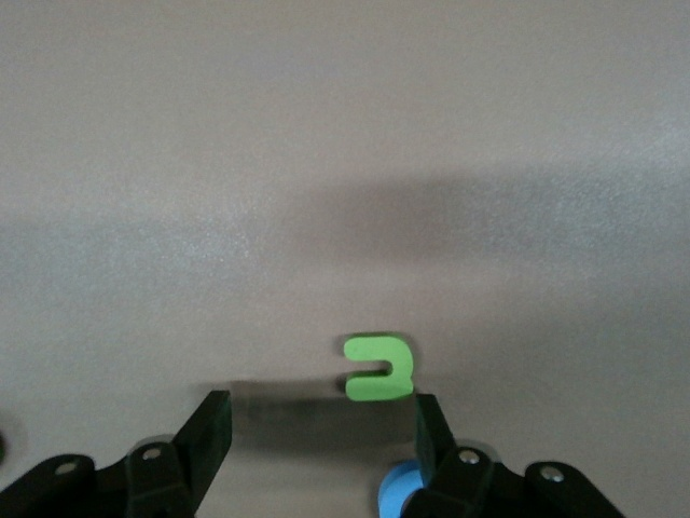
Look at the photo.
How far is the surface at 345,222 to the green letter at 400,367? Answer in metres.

0.055 m

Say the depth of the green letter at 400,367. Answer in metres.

0.147 m

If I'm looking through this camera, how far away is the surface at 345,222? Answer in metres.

0.152 m

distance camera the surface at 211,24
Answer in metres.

0.147 m

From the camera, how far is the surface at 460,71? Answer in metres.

0.146 m

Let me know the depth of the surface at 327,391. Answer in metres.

0.157 m

